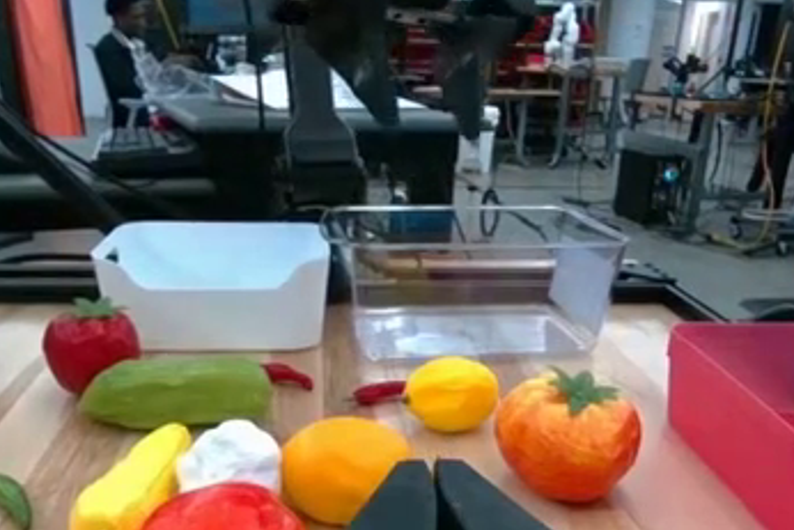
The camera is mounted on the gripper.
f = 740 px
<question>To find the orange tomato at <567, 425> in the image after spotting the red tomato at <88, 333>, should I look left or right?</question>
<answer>Right.</answer>
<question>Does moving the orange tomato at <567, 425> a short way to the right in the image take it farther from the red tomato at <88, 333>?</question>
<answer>Yes.</answer>
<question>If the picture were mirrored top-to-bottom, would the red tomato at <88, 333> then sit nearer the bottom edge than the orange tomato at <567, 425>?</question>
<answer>Yes.</answer>
